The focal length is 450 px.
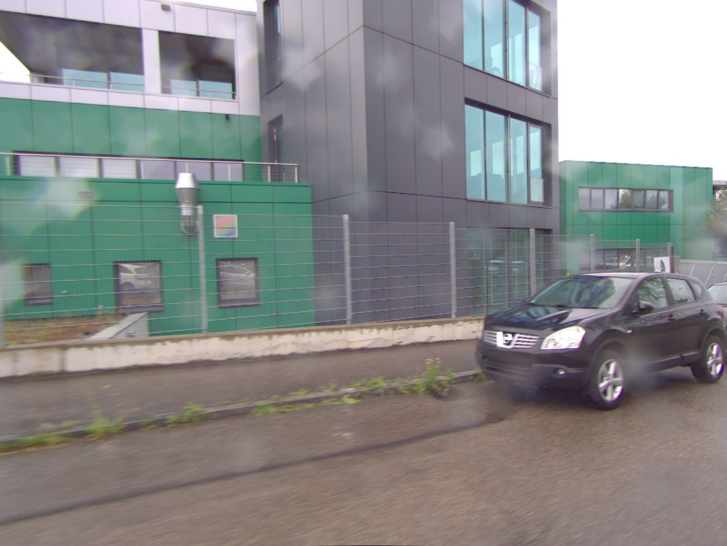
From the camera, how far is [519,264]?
34.3 feet

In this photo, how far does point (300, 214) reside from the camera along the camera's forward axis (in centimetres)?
1431

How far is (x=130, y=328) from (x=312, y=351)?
5.64 m

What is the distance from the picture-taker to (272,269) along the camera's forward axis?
46.3 feet

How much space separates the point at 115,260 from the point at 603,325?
12.7m

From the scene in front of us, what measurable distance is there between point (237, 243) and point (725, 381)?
39.3ft

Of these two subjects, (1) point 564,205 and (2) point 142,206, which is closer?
(2) point 142,206

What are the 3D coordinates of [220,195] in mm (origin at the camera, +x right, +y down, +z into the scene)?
(-4305, -2231, 13547)

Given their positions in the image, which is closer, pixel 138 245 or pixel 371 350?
pixel 371 350

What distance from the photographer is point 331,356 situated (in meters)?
7.91

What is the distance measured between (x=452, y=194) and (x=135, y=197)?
9.45 metres

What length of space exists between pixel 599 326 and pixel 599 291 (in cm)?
228

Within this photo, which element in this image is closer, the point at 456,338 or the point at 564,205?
the point at 456,338

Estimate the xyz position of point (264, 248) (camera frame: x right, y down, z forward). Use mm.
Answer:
(-3090, -745, 13996)

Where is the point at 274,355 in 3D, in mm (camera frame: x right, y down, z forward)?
(-1490, 1327, 7533)

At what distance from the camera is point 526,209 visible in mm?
16950

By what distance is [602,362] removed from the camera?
5.25 metres

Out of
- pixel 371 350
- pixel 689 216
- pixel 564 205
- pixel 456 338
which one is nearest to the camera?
pixel 371 350

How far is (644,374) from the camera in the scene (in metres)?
6.88

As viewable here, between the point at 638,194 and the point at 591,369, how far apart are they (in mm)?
37247

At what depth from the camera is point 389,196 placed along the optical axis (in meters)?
12.6

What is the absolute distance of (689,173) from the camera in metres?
32.8

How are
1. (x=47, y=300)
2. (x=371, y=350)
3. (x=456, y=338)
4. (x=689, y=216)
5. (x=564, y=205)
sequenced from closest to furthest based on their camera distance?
(x=371, y=350) → (x=456, y=338) → (x=47, y=300) → (x=564, y=205) → (x=689, y=216)
